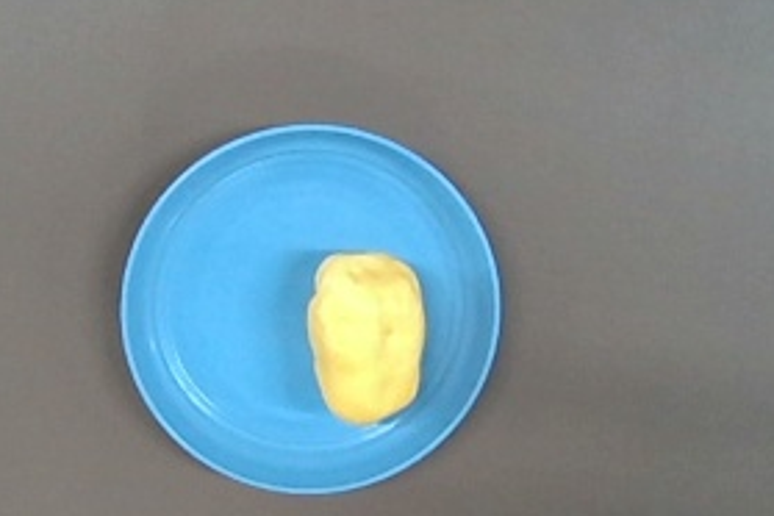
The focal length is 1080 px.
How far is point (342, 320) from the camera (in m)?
0.53
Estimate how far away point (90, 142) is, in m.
0.56
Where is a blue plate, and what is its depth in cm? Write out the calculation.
Pixel: (234, 245)
Edges: (123, 309), (500, 309)
Span in pixels = 500 - 123 = 377 px
Physical span ≈ 19.8 cm
Depth = focal length * physical span / span in pixels = 1080 * 19.8 / 377 = 56.7 cm
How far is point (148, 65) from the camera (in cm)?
55.4
